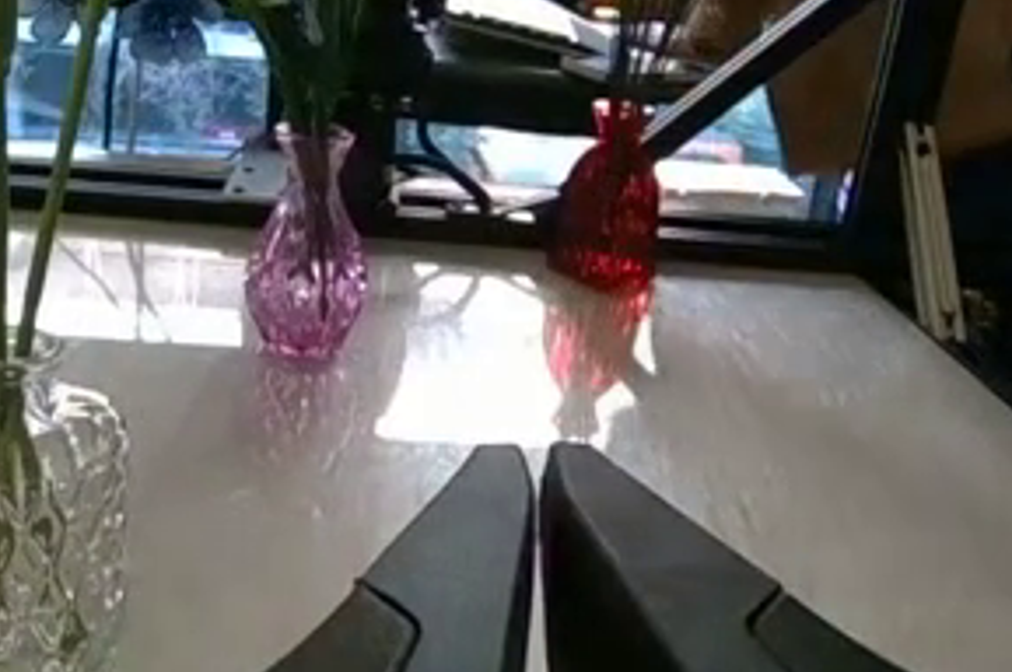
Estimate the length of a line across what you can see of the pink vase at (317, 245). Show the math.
Physical size ~ 5.1 cm
Edge pixels: (257, 245), (358, 245)
Size in pixels = 358 - 257 = 101 px
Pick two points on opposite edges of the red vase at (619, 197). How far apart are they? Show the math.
Physical size ~ 6.2 cm
Edge pixels: (562, 197), (656, 197)
Size in pixels = 656 - 562 = 94 px
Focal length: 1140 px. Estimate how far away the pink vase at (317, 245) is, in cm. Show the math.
Depth = focal length * physical size / size in pixels = 1140 * 5.1 / 101 = 57.6 cm
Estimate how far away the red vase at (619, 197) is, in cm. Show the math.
Depth = focal length * physical size / size in pixels = 1140 * 6.2 / 94 = 75.2 cm
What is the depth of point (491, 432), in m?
0.52
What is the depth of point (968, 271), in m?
0.81
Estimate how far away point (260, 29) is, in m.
0.51
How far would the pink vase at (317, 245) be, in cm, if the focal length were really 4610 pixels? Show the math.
Depth = focal length * physical size / size in pixels = 4610 * 5.1 / 101 = 232.8 cm
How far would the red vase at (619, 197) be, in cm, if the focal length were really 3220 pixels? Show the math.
Depth = focal length * physical size / size in pixels = 3220 * 6.2 / 94 = 212.4 cm
